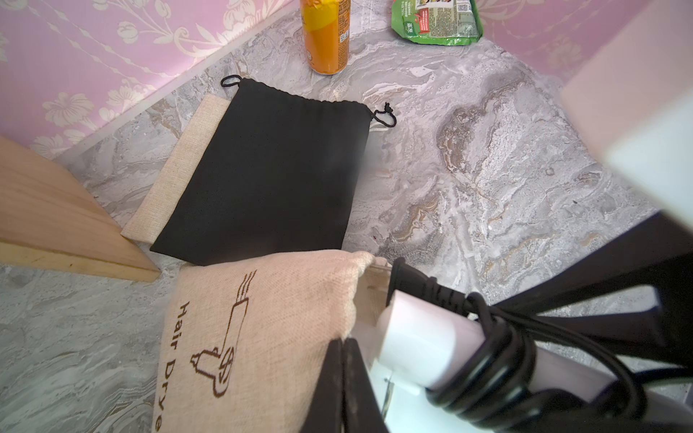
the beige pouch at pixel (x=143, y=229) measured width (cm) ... 4.0
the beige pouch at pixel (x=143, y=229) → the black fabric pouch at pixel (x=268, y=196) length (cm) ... 14.9
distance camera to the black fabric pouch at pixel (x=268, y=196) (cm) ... 29.5
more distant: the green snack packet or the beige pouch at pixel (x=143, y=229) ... green snack packet
